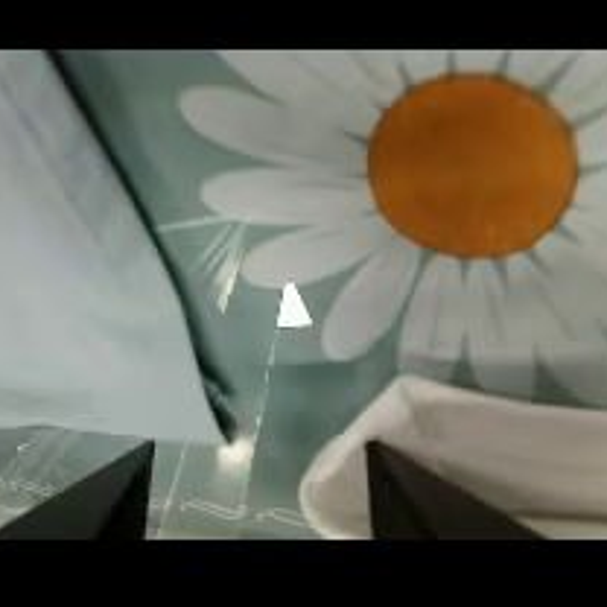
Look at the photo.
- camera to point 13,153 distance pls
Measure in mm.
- 183 mm
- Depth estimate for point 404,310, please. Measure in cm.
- 17.1 cm
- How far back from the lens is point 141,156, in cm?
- 16.9 cm
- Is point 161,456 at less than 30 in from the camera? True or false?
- true
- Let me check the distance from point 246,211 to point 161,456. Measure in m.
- 0.133 m
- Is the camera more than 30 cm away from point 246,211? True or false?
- false
